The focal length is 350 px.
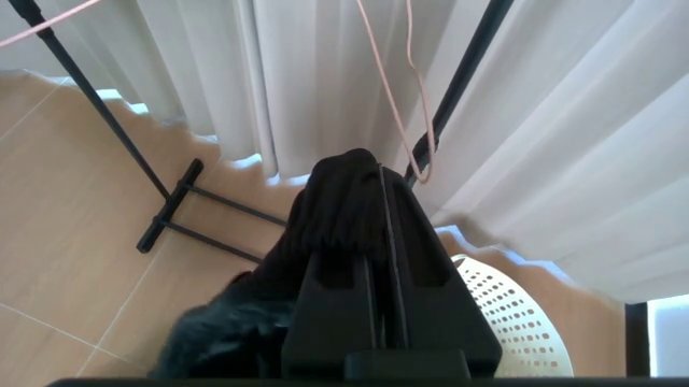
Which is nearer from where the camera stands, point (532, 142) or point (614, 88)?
point (614, 88)

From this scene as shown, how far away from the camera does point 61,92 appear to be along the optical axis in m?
1.520

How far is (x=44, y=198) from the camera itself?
1296 mm

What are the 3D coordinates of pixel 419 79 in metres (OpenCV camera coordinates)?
(0.161, -0.247, 0.758)

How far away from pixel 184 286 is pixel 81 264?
366mm

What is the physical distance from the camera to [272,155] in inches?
48.62

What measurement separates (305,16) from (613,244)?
1.091m

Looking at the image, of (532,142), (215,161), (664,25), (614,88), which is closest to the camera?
(664,25)

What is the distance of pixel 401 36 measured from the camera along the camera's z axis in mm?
724

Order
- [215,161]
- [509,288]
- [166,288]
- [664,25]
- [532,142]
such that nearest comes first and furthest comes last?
[664,25] < [532,142] < [509,288] < [166,288] < [215,161]

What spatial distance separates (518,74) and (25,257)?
159.3 centimetres

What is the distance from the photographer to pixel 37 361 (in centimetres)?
105.8

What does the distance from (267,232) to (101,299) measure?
584 millimetres

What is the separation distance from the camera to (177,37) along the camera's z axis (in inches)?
37.76

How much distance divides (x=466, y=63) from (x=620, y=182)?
0.698 m

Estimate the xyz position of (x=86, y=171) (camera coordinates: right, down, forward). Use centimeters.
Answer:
(-101.1, -8.6, 136.2)

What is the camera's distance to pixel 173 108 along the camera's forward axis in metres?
1.368

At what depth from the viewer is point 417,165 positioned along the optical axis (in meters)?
0.560

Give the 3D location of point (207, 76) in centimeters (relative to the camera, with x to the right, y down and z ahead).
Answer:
(-39.2, -33.4, 100.0)

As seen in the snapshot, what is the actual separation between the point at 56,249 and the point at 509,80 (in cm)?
149.9

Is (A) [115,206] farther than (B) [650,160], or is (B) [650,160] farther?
(A) [115,206]

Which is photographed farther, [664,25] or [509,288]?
[509,288]

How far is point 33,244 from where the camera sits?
121.6cm
